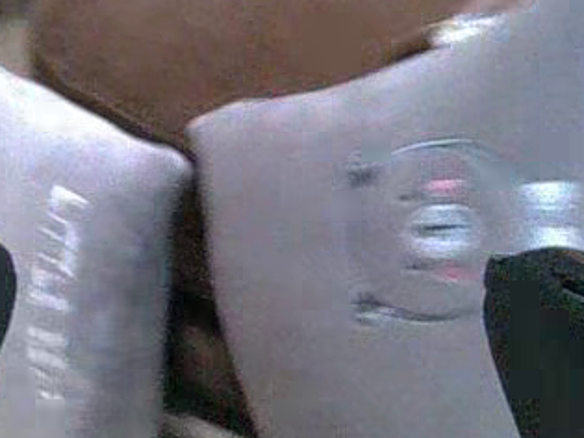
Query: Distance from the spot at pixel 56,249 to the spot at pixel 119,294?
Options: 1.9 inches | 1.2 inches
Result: 1.9 inches
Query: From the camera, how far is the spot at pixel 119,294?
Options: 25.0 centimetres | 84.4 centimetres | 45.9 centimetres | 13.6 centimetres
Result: 45.9 centimetres
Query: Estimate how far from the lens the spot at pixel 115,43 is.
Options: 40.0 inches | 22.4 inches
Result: 22.4 inches
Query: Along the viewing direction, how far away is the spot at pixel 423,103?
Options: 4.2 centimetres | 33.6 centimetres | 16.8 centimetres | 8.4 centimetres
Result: 33.6 centimetres
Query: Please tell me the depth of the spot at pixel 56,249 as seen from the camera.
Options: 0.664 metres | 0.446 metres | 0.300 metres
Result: 0.446 metres
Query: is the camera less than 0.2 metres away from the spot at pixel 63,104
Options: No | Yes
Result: No
